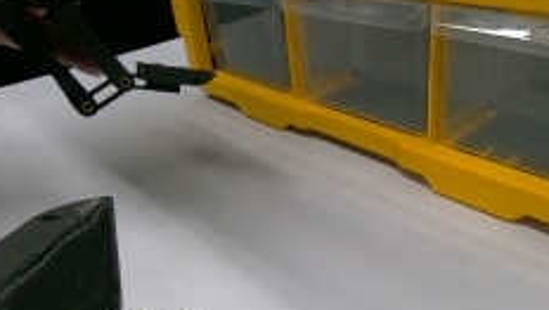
Question: Estimate how far from the lens the spot at pixel <221, 114> is. [mm]
Answer: 446

Question: Tell me the distance between the camera and the spot at pixel <162, 301>. [mm]
Answer: 247

Question: Work out whether the spot at pixel <382, 43> or the spot at pixel <34, 185> is the more distant one.
Answer: spot at pixel <34, 185>

Question: Camera distance of the spot at pixel <472, 294>? [mm]
Answer: 220

Question: What is the depth value of the spot at pixel <420, 268>? [mm]
Answer: 240

